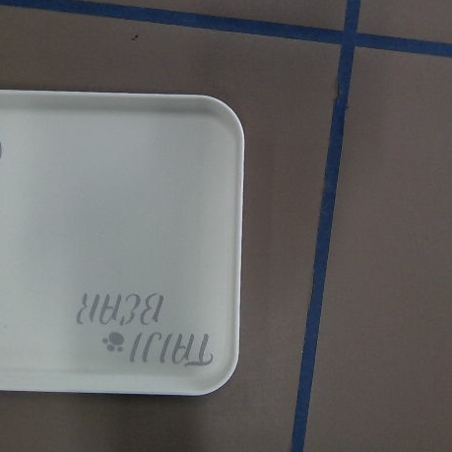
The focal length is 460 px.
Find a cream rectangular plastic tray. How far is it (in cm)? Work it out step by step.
Location: (85, 210)
Endpoints: (78, 391), (85, 93)
Span in the image = sqrt((85 - 78)^2 + (391 - 93)^2) = 298 px
Physical span: about 22.6 cm
Depth = focal length * physical span / span in the image = 460 * 22.6 / 298 = 34.9 cm
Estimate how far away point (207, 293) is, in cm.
35.0
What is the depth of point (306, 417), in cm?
35.7
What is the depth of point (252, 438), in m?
0.36
